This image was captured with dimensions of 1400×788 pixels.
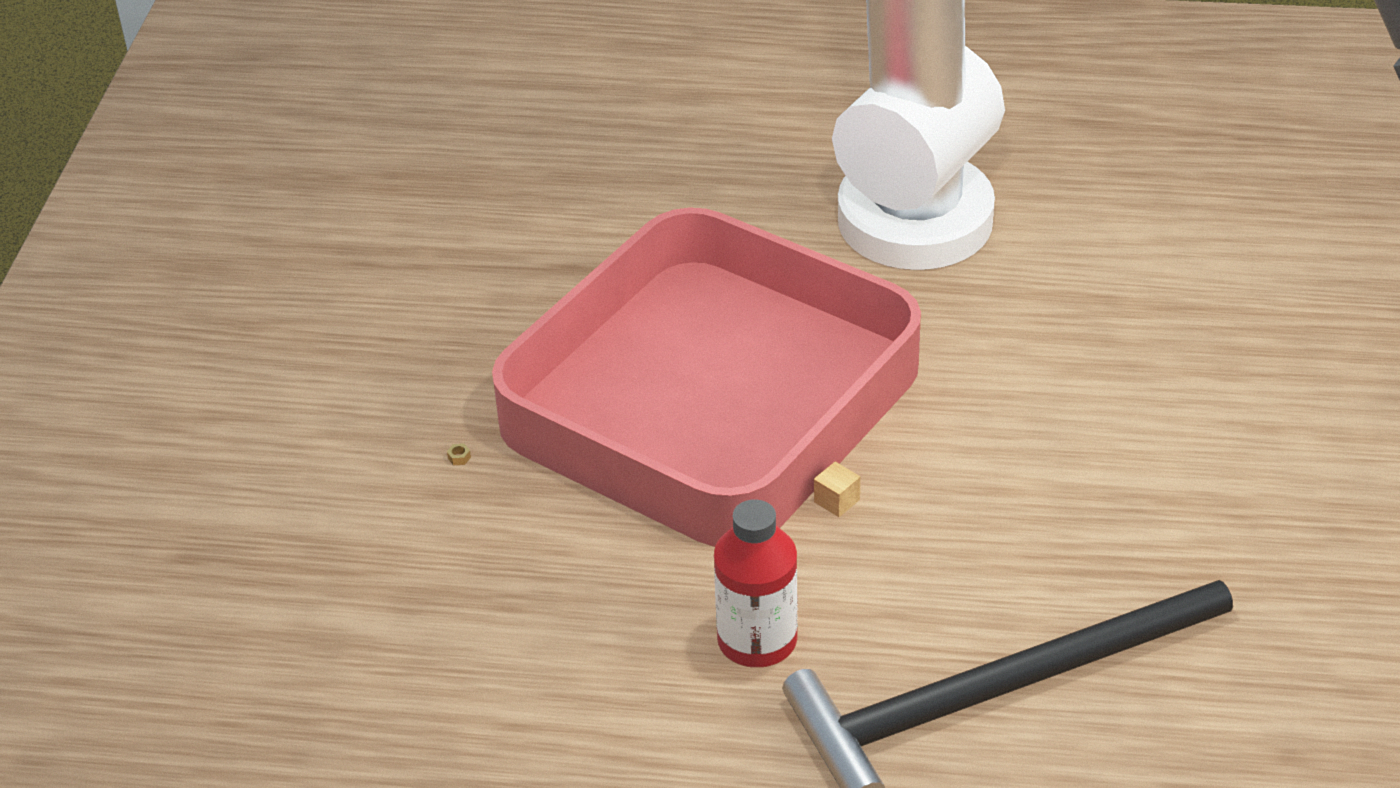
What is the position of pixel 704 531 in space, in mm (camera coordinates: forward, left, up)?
(1753, -3, -104)

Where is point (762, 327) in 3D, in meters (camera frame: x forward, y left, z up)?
(1.940, -0.052, 0.056)

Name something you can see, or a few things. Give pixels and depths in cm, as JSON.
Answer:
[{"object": "bin", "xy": [707, 371], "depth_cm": 190.2}, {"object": "bottle", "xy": [756, 588], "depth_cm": 161.3}]

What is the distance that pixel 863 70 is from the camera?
2215 mm

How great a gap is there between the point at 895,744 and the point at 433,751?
1.060ft

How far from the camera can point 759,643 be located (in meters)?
1.65

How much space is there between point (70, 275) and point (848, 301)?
0.68m

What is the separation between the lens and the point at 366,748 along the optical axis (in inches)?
64.08

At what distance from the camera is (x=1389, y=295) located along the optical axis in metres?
1.95

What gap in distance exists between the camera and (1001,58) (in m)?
2.22

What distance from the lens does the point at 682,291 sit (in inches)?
77.88

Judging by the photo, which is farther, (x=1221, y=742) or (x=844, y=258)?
(x=844, y=258)

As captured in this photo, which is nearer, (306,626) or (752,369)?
(306,626)

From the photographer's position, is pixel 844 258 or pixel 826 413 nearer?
pixel 826 413

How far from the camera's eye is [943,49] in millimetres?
1880

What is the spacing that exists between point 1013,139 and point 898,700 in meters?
0.70

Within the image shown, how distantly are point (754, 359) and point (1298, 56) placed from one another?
2.201 feet

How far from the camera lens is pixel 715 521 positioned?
174.1 cm
